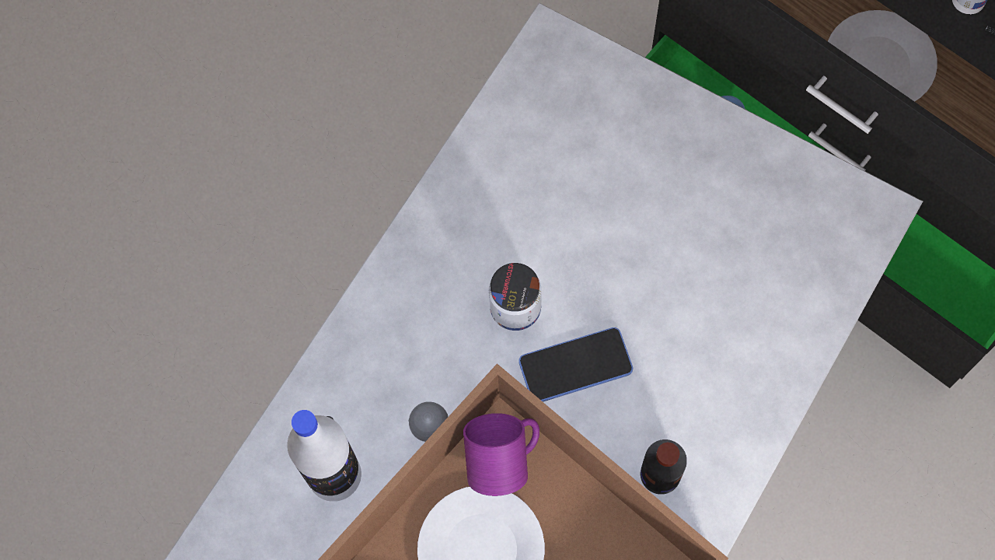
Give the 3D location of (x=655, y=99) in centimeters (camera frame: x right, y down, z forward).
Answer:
(24.2, -27.7, 229.6)

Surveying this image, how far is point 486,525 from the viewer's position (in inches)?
81.65

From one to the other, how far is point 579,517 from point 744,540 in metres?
0.853

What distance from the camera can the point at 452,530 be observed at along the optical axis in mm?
2072

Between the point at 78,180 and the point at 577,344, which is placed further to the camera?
the point at 78,180

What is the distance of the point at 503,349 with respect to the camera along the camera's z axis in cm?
216.6

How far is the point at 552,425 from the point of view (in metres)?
2.031

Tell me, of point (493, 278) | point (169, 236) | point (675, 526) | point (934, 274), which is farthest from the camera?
point (169, 236)

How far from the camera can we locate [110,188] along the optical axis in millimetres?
3113

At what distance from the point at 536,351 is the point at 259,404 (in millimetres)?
962

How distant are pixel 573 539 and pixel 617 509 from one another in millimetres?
74

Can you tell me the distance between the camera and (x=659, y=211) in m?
2.233

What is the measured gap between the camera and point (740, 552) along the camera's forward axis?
9.285 ft

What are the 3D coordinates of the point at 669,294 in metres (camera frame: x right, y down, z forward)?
(0.252, 0.021, 2.189)

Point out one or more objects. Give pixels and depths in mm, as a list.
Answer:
- jar [514,296]: 2090 mm
- phone [576,364]: 2148 mm

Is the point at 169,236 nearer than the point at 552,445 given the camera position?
No

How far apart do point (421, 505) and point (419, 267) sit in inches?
13.97

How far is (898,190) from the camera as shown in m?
2.236
